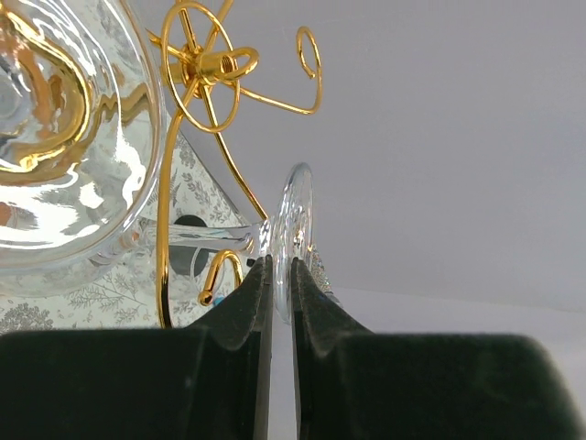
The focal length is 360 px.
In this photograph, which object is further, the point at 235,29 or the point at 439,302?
the point at 439,302

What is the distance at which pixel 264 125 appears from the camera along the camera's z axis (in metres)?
0.625

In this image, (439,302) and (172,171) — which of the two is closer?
(172,171)

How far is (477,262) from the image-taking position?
0.813 m

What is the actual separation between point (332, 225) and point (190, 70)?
27.44 inches

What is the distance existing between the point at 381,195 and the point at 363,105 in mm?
216

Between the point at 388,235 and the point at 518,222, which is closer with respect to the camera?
the point at 518,222

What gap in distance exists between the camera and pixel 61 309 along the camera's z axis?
439 mm

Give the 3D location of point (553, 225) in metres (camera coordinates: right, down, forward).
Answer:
(0.489, 0.003, 0.649)

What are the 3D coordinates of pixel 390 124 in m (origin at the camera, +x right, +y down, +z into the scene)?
(0.165, -0.156, 0.563)

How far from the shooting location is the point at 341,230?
0.845 m

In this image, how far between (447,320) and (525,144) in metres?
0.569

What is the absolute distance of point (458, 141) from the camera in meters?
0.555

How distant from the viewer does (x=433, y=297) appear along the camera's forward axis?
3.277 ft

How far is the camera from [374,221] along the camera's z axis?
78.6cm

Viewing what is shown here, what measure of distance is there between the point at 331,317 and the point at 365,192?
653mm

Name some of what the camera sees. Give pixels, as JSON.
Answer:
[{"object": "gold wires", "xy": [165, 229]}, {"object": "bowl", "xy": [64, 137]}]

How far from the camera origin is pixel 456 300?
97.4 centimetres
